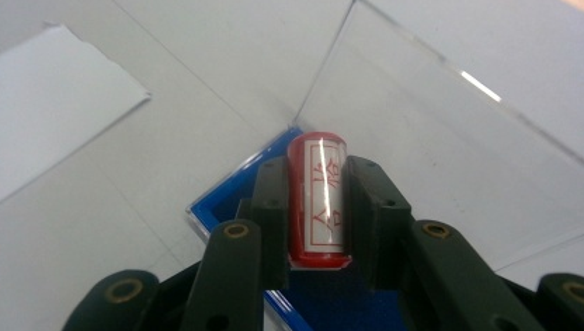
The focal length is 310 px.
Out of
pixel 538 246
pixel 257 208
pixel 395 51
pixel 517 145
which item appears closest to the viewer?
pixel 257 208

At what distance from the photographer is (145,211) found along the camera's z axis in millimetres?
187

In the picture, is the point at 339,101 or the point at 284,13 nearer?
the point at 339,101

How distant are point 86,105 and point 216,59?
98mm

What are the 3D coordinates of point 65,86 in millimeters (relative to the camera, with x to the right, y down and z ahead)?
(-163, -57, 216)

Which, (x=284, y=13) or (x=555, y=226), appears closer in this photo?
(x=555, y=226)

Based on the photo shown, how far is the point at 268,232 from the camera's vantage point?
0.250 feet

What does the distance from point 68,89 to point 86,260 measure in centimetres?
12.4

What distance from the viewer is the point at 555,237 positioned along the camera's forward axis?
0.20 meters

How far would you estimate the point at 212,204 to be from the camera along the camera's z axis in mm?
174

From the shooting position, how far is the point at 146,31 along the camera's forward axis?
0.24 metres

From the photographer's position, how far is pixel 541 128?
0.23 m

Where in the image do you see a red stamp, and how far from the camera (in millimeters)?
(316,204), 91 millimeters

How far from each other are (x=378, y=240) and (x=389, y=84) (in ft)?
0.62

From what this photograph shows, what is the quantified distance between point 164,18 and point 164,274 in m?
0.20

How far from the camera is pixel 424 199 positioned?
20.2 cm

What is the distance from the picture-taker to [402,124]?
222 mm

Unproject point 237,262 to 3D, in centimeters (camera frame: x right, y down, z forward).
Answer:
(-1.1, 1.9, 6.0)
